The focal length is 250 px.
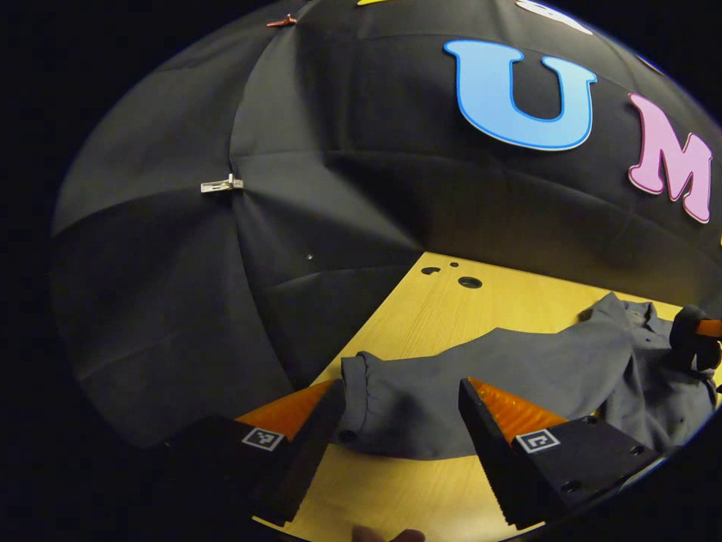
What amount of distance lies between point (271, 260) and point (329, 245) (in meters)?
0.147

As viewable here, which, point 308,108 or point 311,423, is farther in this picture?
point 308,108

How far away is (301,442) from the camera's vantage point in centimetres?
7.0

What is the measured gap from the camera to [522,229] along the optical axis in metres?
0.449

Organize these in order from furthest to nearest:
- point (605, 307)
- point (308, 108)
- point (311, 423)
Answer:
point (308, 108), point (605, 307), point (311, 423)

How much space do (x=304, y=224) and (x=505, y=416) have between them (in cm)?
56.1

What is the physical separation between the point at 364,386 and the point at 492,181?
476 mm

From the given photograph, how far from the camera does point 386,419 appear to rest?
0.185 metres

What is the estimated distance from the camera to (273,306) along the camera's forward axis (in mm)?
563

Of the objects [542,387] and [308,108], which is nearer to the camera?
[542,387]

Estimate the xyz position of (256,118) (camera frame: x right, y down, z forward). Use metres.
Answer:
(-0.271, -0.402, 0.421)

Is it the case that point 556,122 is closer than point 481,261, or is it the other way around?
point 556,122

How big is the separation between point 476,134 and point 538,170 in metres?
0.148

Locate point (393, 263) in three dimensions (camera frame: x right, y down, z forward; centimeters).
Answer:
(8.8, -2.4, 64.6)

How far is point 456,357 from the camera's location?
0.863 ft

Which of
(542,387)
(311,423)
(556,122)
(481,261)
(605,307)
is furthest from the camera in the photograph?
(481,261)

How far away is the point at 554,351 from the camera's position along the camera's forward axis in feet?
0.797

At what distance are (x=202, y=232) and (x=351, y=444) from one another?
500 mm

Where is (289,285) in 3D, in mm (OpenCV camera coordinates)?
(-178, 40, 581)

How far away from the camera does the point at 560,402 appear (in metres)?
0.162

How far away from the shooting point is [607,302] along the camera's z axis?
0.311 metres

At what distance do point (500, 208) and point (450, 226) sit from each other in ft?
0.439

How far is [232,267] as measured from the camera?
0.493 meters
